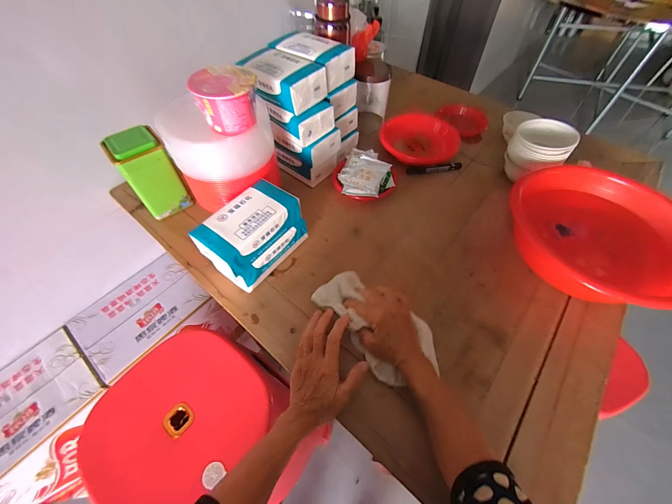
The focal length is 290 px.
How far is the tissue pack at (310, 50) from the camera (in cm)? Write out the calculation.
Endpoints: (291, 32), (351, 78)
Actual span ≈ 15.2 cm
Span in pixels = sqrt((351 - 291)^2 + (78 - 32)^2) = 76 px
Distance from the camera = focal length * actual span / span in pixels = 290 * 15.2 / 76 = 58.0 cm
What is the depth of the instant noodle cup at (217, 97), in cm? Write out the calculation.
Endpoints: (226, 66), (226, 135)
Actual span ≈ 10.9 cm
Span in pixels = 135 - 66 = 69 px
Distance from the camera = focal length * actual span / span in pixels = 290 * 10.9 / 69 = 45.8 cm
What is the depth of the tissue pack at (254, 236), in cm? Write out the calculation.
Endpoints: (216, 268), (293, 194)
Actual span ≈ 18.6 cm
Span in pixels = sqrt((293 - 216)^2 + (268 - 194)^2) = 107 px
Distance from the camera = focal length * actual span / span in pixels = 290 * 18.6 / 107 = 50.4 cm
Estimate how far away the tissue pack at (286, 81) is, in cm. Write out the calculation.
Endpoints: (247, 56), (322, 100)
Actual span ≈ 16.3 cm
Span in pixels = sqrt((322 - 247)^2 + (100 - 56)^2) = 87 px
Distance from the camera = focal length * actual span / span in pixels = 290 * 16.3 / 87 = 54.3 cm
